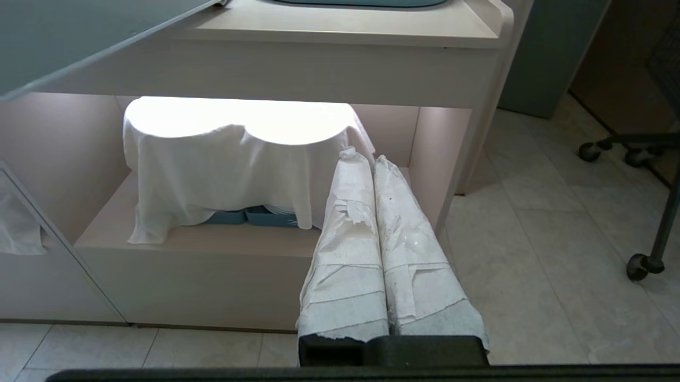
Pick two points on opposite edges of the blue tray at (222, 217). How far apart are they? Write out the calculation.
True size: about 9.6 cm
Endpoints: (208, 219), (246, 216)
Size in pixels = sqrt((246 - 208)^2 + (219 - 216)^2) = 38 px
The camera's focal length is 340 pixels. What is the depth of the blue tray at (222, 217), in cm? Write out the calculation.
Distance from the camera = focal length * true size / size in pixels = 340 * 9.6 / 38 = 85.9 cm
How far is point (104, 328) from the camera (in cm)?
108.8
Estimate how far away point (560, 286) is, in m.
1.235
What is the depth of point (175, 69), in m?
0.509
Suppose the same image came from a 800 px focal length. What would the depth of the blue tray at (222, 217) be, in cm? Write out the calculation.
Distance from the camera = focal length * true size / size in pixels = 800 * 9.6 / 38 = 202.1 cm
